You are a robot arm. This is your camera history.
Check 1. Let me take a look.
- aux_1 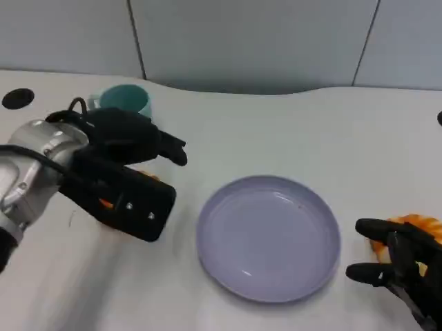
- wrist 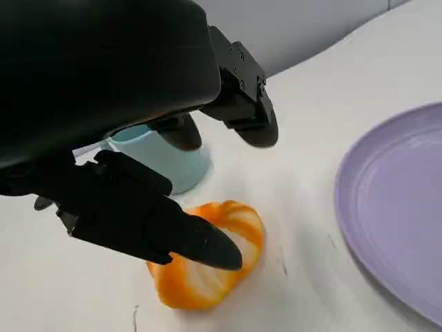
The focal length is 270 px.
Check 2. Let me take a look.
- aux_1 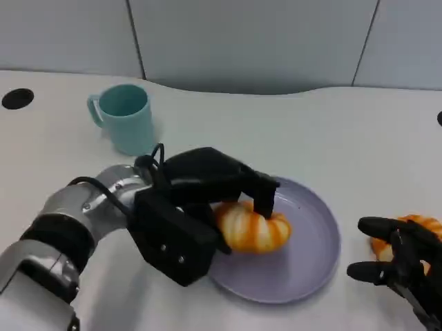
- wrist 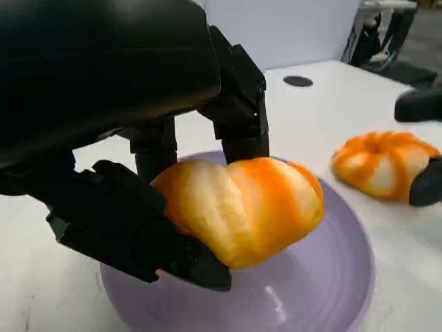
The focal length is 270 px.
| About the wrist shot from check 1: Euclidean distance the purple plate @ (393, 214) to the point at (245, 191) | 14.2cm. |
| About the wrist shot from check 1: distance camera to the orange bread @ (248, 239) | 23.3cm. |
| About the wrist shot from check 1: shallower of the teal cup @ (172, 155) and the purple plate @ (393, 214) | The purple plate. |
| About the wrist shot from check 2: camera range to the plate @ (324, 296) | 19.2cm. |
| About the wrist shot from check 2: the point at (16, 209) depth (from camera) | 25.1cm. |
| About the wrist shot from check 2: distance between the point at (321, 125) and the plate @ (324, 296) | 26.4cm. |
